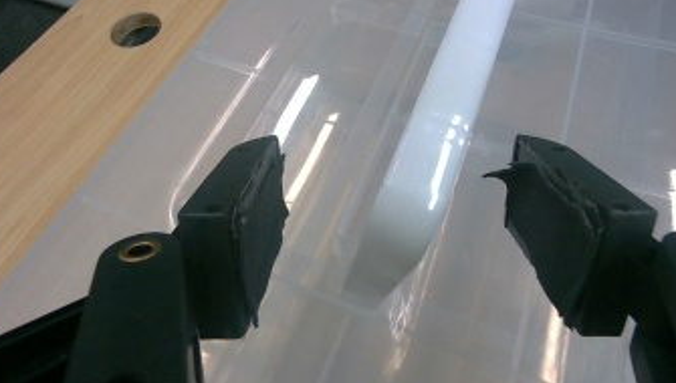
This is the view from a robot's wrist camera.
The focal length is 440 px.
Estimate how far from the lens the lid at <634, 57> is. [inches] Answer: 14.5 inches
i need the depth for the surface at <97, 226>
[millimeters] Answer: 336 millimeters
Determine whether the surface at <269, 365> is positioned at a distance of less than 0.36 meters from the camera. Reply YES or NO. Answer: YES
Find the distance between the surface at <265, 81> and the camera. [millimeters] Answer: 393 millimeters
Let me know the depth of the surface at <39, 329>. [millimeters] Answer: 71 millimeters
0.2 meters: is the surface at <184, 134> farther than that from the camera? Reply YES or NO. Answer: YES
